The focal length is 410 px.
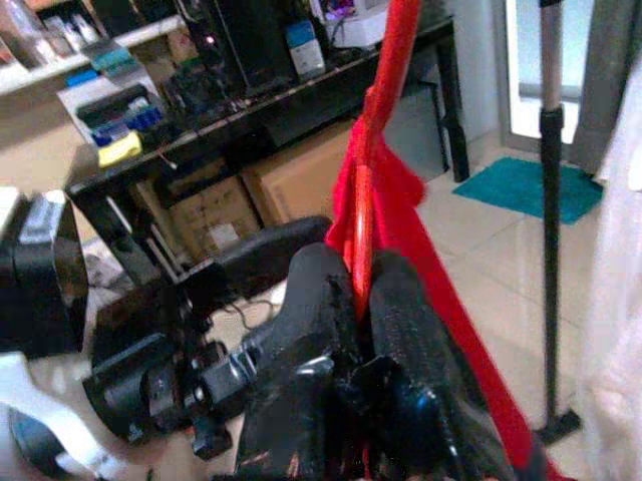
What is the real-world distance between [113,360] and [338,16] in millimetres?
1330

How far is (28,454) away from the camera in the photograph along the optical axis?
14.0 centimetres

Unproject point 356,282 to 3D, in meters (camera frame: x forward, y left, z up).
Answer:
(0.073, -0.007, -0.009)

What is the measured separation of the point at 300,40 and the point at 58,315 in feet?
4.106

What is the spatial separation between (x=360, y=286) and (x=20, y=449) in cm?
14.3

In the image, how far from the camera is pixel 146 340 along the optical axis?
0.146 metres

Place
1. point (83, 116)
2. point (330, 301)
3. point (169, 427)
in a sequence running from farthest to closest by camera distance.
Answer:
point (83, 116) > point (169, 427) > point (330, 301)

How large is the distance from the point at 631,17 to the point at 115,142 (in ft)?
4.550

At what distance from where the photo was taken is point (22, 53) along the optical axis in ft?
4.420

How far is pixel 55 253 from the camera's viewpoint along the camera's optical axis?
4.93 inches

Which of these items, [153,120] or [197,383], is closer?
[197,383]

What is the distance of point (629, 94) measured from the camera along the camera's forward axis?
461mm

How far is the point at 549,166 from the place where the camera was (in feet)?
1.822

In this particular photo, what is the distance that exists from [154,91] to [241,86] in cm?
42.6

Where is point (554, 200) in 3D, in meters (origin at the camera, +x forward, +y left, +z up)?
(0.581, -0.339, 0.049)

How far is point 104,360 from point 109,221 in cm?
107.4

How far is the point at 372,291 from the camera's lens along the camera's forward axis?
0.072m

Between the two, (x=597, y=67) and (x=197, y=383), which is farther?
(x=597, y=67)

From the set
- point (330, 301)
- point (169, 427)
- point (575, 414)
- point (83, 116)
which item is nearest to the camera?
point (330, 301)

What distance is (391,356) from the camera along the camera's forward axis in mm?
60

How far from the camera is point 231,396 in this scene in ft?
0.480

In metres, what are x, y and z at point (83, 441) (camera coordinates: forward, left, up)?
(0.136, 0.080, -0.070)
